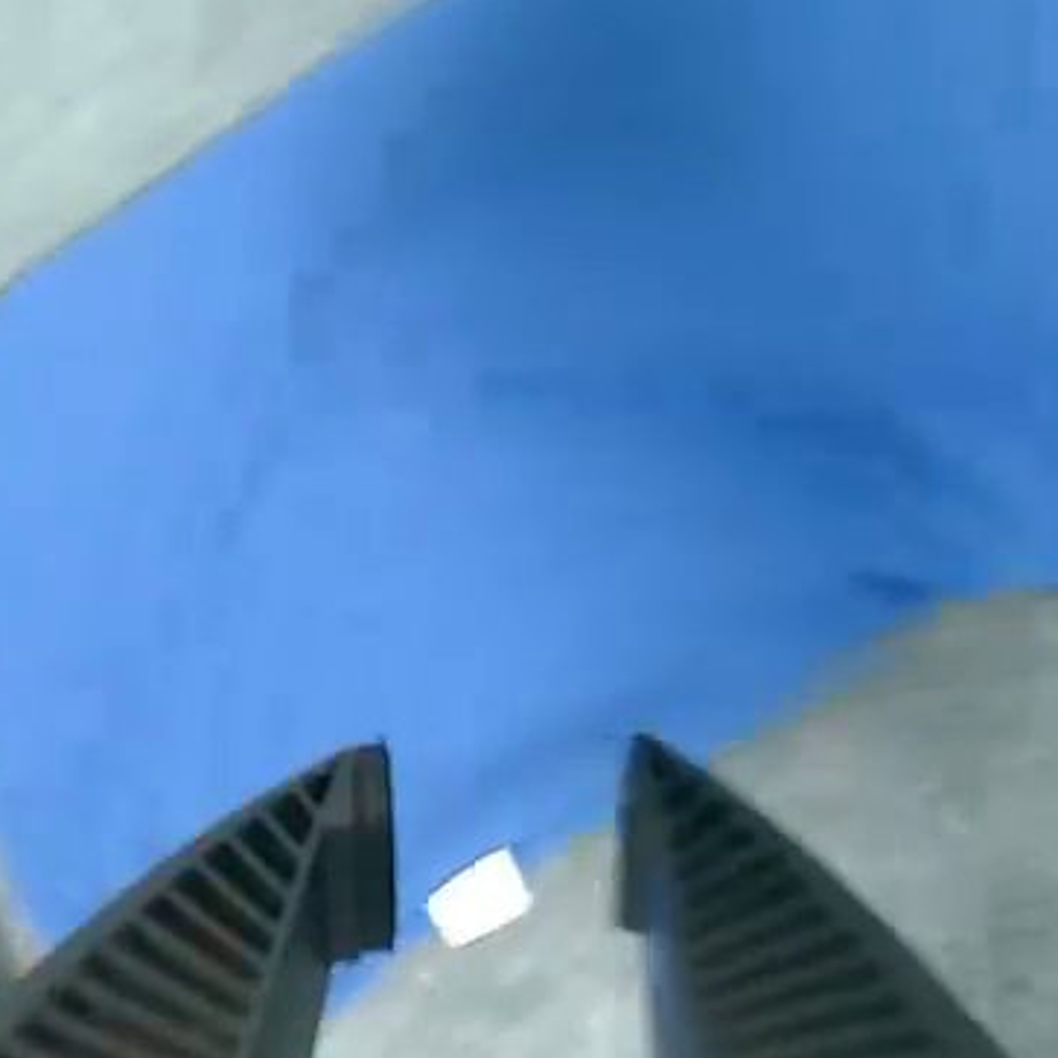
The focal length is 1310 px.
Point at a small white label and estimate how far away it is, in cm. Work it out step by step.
Location: (476, 893)
Opposite edges: (430, 923), (524, 876)
Apparent span = √((524 − 430)² + (923 − 876)²) = 105 px
True span ≈ 2.1 cm
Depth = focal length × true span / apparent span = 1310 × 2.1 / 105 = 26.2 cm
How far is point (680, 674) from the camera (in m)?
0.243
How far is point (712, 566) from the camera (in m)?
0.241
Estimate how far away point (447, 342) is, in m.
0.247
